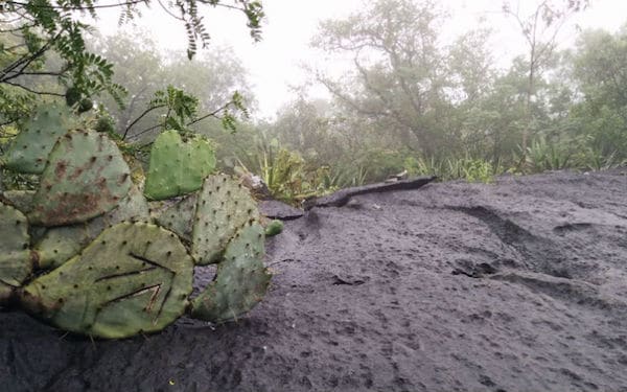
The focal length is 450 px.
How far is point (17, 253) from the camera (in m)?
0.717
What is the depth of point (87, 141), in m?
0.801
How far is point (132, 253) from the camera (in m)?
0.742
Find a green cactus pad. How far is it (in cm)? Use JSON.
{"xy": [116, 283], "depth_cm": 73.2}
